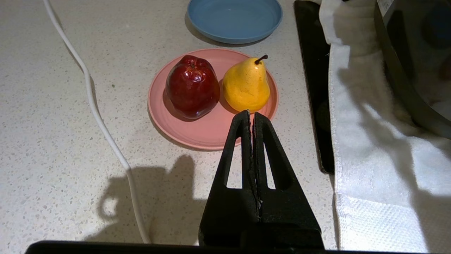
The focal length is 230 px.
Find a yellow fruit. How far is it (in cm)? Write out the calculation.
Position in the image: (245, 81)
Edges: (223, 86), (268, 82)
Size in pixels = √((268 − 223)² + (86 − 82)²) = 45 px
Real size ≈ 6.4 cm
Depth = focal length × real size / size in pixels = 230 × 6.4 / 45 = 32.7 cm
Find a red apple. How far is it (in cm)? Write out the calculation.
Position in the image: (191, 81)
Edges: (173, 67), (213, 107)
Size in pixels = √((213 − 173)² + (107 − 67)²) = 57 px
Real size ≈ 7.4 cm
Depth = focal length × real size / size in pixels = 230 × 7.4 / 57 = 29.9 cm
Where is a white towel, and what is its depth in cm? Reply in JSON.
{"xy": [393, 158], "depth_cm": 32.0}
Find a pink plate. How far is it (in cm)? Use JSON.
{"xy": [201, 133], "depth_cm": 33.5}
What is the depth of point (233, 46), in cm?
45.7
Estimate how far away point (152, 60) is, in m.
0.422
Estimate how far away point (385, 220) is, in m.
0.280
